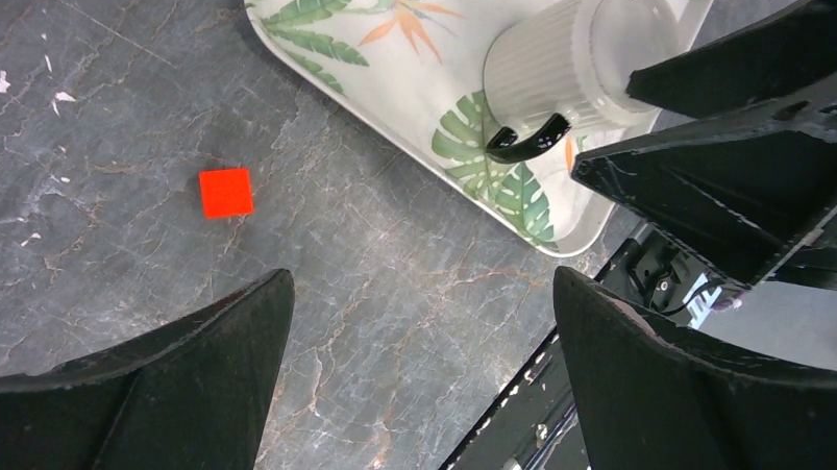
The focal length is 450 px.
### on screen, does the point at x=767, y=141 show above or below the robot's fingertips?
above

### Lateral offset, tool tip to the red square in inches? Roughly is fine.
left 4 inches

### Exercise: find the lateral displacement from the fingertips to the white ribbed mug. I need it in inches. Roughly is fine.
right 3 inches

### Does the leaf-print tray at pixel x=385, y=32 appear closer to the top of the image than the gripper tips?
yes

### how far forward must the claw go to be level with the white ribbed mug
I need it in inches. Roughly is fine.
6 inches

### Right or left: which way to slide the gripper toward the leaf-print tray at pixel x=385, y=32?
left

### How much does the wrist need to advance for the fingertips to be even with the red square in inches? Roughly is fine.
3 inches

